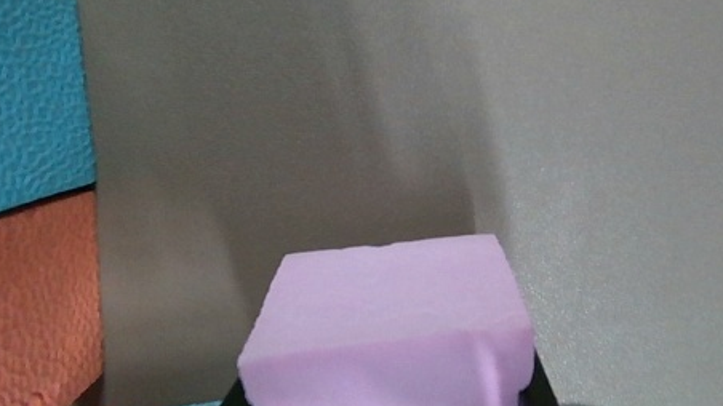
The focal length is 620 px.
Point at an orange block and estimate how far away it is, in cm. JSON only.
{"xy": [13, 347], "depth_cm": 15.2}
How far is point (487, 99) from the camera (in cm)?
20.0
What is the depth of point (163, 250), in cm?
19.7
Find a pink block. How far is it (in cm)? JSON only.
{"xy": [387, 358], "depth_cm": 12.3}
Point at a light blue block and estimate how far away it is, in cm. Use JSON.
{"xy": [7, 115], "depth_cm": 15.2}
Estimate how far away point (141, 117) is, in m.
0.194
